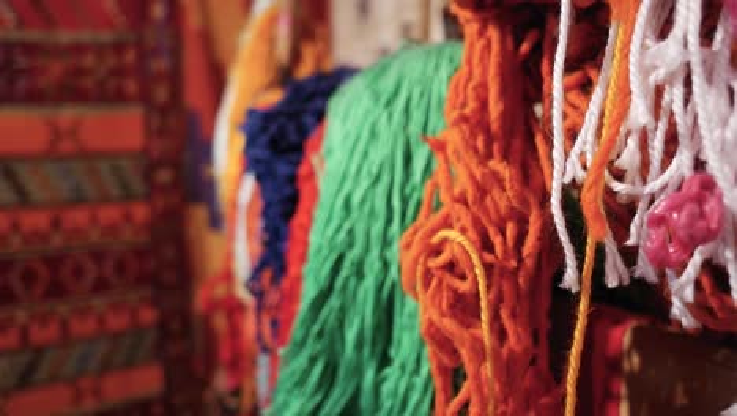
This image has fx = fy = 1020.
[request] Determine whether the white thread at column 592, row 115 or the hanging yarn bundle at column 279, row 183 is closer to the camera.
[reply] The white thread is nearer the lens.
